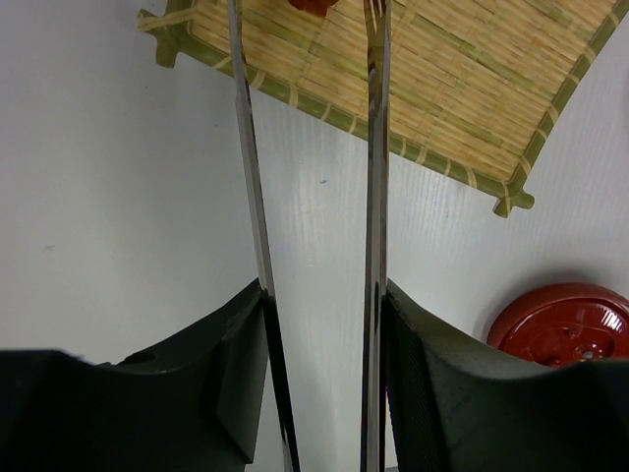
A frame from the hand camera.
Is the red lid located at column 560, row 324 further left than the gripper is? No.
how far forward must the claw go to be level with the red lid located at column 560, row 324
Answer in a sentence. The approach-axis offset between the TCP and the red lid located at column 560, row 324 is 0.06 meters.
